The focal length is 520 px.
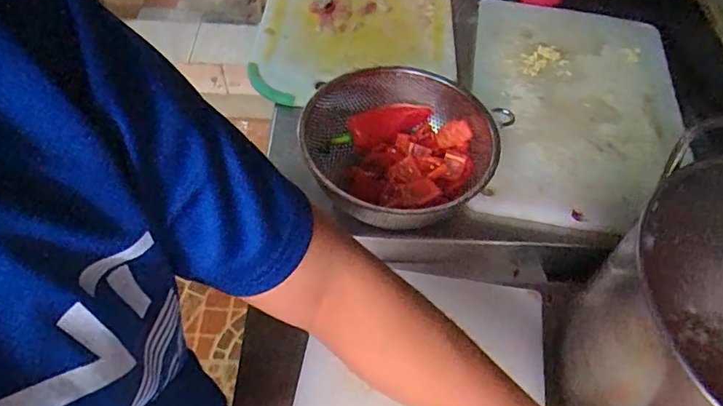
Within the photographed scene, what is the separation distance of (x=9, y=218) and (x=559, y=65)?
61.3 cm

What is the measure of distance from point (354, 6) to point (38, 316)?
58.4cm

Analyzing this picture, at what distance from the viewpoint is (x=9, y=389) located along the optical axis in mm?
181

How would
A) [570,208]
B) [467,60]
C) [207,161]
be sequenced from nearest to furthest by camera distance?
[207,161] → [570,208] → [467,60]

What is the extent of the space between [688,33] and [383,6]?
1.275 ft

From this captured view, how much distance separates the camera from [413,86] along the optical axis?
0.548 meters

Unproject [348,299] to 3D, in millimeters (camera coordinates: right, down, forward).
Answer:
(-8, 60, 329)

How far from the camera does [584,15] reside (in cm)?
71.2

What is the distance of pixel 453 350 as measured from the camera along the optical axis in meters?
0.340

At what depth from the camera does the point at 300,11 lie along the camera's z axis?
2.215ft

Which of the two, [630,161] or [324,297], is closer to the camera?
[324,297]

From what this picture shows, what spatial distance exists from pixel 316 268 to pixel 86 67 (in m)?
0.169

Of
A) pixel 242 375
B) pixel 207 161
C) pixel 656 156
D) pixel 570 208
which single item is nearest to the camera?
pixel 207 161

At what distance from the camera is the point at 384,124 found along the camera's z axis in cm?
54.4

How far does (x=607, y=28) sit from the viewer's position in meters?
0.696

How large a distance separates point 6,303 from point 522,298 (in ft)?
1.407

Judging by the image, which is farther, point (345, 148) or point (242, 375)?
point (345, 148)

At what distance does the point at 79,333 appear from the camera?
205mm

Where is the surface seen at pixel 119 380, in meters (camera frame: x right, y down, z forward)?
(-0.099, 0.073, 0.221)

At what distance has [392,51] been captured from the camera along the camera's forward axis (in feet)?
2.133

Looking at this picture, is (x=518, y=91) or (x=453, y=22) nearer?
(x=518, y=91)

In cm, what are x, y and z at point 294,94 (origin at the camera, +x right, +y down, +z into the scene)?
(-7.4, -12.3, 59.1)

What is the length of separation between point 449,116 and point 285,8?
279 millimetres
